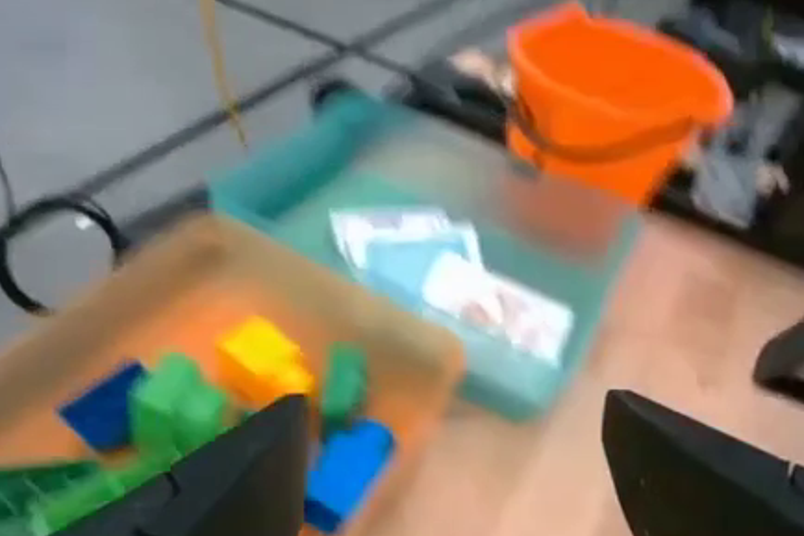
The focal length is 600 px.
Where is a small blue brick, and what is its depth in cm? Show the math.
Position in the image: (358, 449)
Edges: (312, 526), (375, 421)
Size in pixels = sqrt((375 - 312)^2 + (526 - 421)^2) = 122 px
Physical size ≈ 6.1 cm
Distance from the camera = focal length * physical size / size in pixels = 600 * 6.1 / 122 = 30.0 cm
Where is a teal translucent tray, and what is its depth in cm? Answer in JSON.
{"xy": [375, 158], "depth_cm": 52.2}
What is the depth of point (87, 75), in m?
2.18
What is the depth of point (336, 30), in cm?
274.0
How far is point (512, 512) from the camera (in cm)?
32.7
